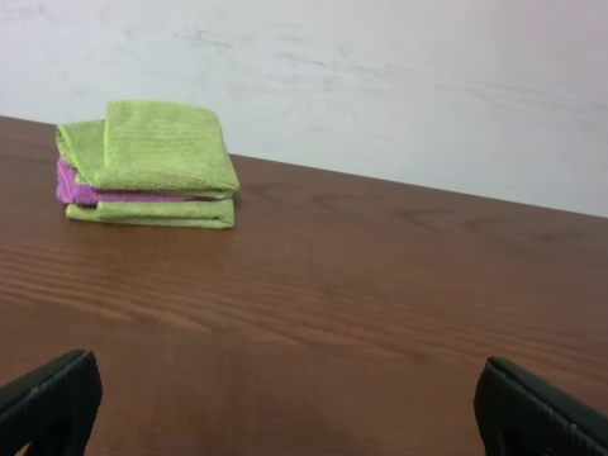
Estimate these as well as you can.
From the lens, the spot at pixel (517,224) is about 588 millimeters away.
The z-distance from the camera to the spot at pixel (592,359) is 376 millimeters.
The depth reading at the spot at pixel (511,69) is 594 millimeters.
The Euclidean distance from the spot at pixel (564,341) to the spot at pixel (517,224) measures 234 millimeters.
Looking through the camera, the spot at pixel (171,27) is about 562 millimeters away.
